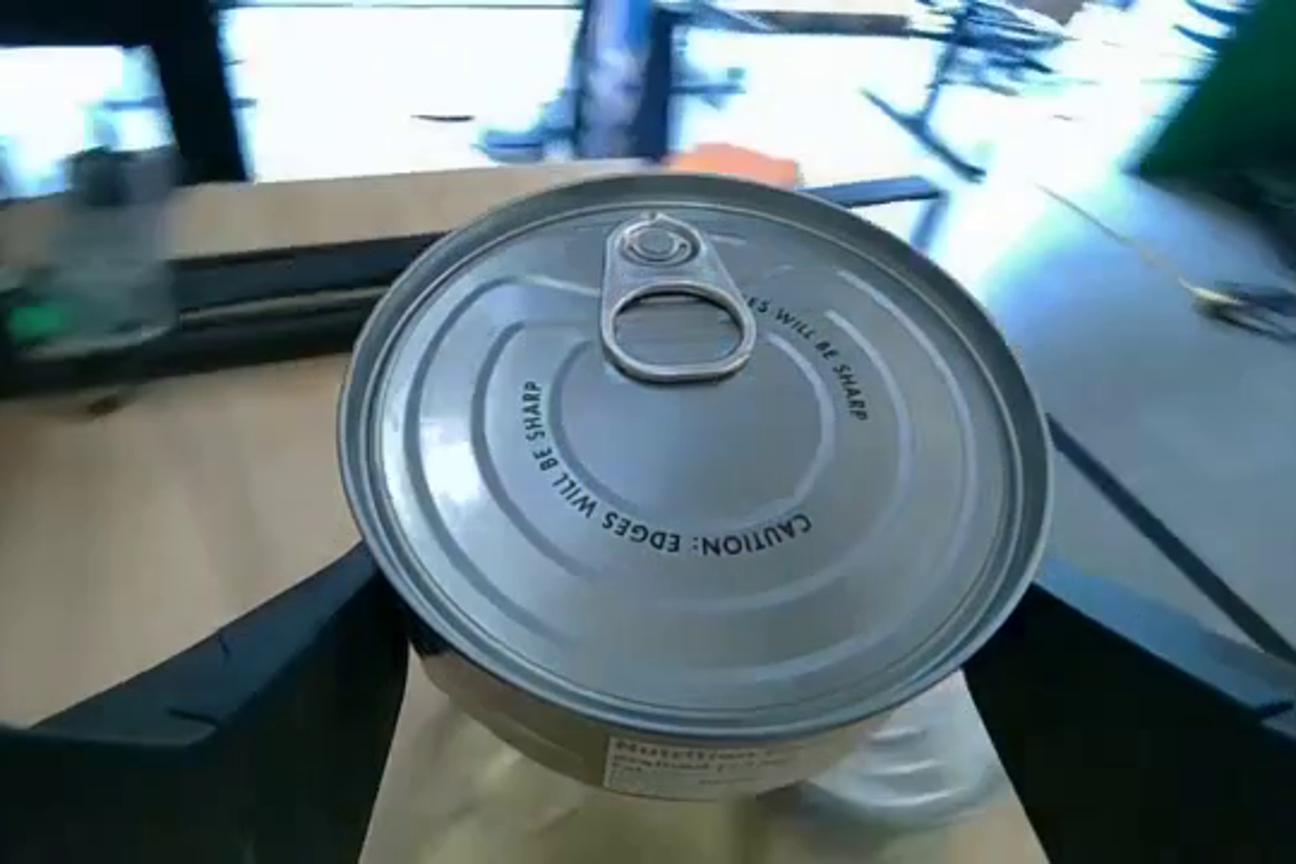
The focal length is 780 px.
From the image, the width of the tin is estimated at 8 centimetres.
